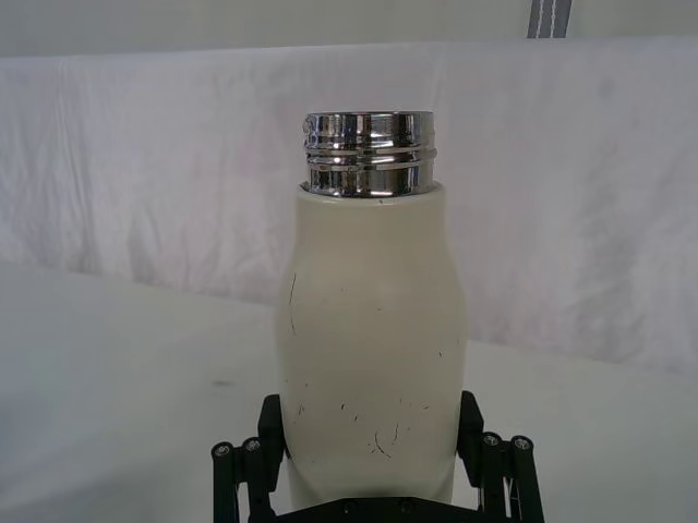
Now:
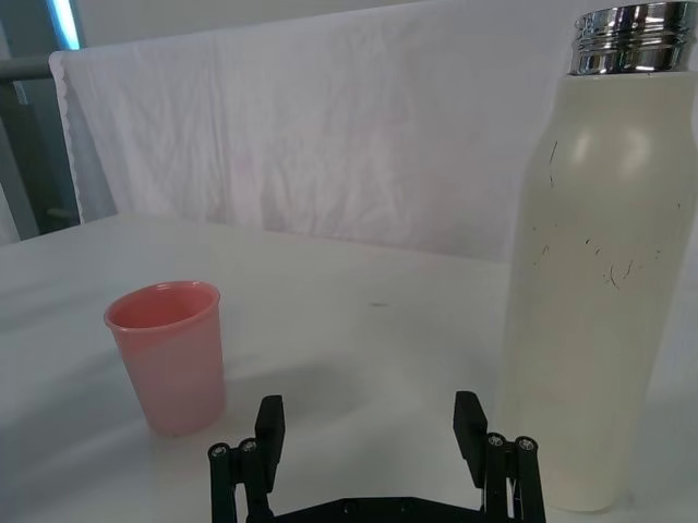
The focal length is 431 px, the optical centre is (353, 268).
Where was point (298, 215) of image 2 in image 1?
[169, 262]
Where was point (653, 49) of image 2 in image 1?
[385, 170]
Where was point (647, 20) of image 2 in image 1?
[371, 134]
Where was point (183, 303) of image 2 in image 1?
out of view
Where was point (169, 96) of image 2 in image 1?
[18, 124]
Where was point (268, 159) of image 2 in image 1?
[135, 201]
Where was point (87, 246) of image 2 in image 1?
out of view
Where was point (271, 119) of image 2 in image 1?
[136, 157]
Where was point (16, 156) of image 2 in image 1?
out of view
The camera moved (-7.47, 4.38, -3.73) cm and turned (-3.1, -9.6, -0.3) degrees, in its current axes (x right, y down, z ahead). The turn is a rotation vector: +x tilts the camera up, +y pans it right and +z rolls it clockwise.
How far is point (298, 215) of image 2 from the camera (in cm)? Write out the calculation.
Match in image 1: (169, 262)
Lens distortion: small
Corrected for the turn = (169, 262) rotated by (3.1, 9.6, 0.3) degrees = (249, 239)
Disparity in x = 249 − 298 = -49 px
Pixels from centre = 249 − 353 = -104 px
Depth = (focal length × move right − pixels from centre × move ahead) ÷ disparity = (431 × (-7.47) − (-104) × (-3.73)) ÷ (-49) = (-3219.57 − 387.92) ÷ (-49) = -3607.49 ÷ (-49) = 73.6 cm
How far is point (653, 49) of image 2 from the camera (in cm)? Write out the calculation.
Match in image 1: (385, 170)
Lens distortion: small
Corrected for the turn = (385, 170) rotated by (3.1, 9.6, 0.3) degrees = (461, 142)
Disparity in x = 461 − 653 = -192 px
Pixels from centre = 461 − 353 = 108 px
Depth = (focal length × move right − pixels from centre × move ahead) ÷ disparity = (431 × (-7.47) − 108 × (-3.73)) ÷ (-192) = (-3219.57 − (-402.84)) ÷ (-192) = -2816.73 ÷ (-192) = 14.7 cm
